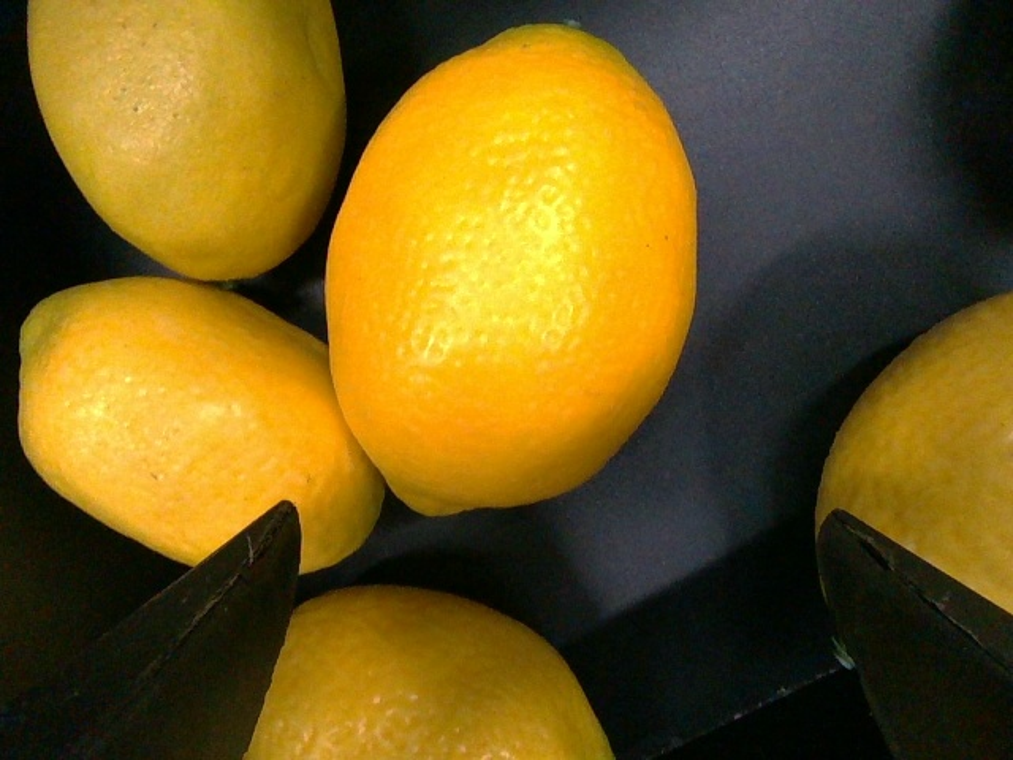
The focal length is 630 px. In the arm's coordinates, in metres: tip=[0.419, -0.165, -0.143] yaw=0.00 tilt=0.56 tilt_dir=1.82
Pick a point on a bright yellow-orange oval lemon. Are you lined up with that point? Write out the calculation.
Bright yellow-orange oval lemon: at (507, 269)
Going straight down, the gripper lands at: (560, 517)
Error right in the picture: about -0.006 m
Error up in the picture: about 0.039 m
Picture right, in the arm's axes = (cos(yaw), sin(yaw)) = (cos(0.00), sin(0.00)) = (1.000, 0.000)
Picture up, in the arm's axes = (-sin(yaw), cos(yaw)) = (0.000, 1.000)
Move = error right * picture right + error up * picture up = -0.006 * (1.000, 0.000) + 0.039 * (0.000, 1.000) = (-0.006, 0.039) m
New position = tip + move = (0.419, -0.165) + (-0.006, 0.039) = (0.413, -0.126) m
Length of the move = sqrt((-0.006)^2 + 0.039^2) = 0.039 m
Lined up (within 0.02 m)? 0.039 >= 0.02, so no
